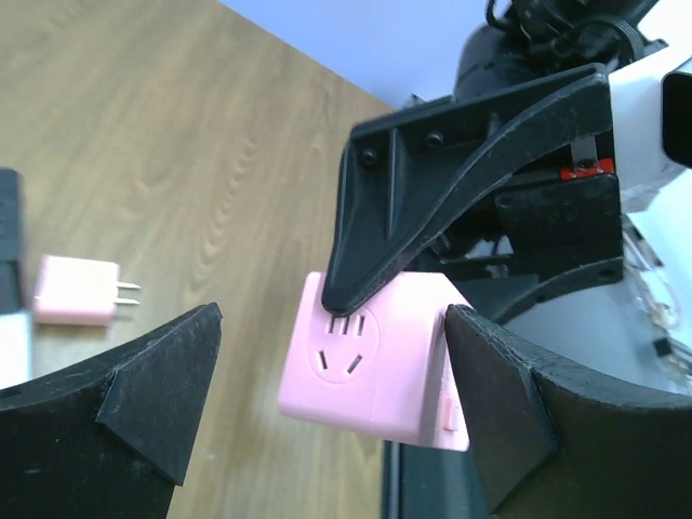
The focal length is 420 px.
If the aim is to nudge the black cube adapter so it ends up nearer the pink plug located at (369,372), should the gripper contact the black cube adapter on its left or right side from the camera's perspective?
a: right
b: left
b
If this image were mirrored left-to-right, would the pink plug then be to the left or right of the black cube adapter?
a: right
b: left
b
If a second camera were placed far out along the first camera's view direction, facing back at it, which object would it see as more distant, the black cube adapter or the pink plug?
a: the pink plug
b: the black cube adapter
a
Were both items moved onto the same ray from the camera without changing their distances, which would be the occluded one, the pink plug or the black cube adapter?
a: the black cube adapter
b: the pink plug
a
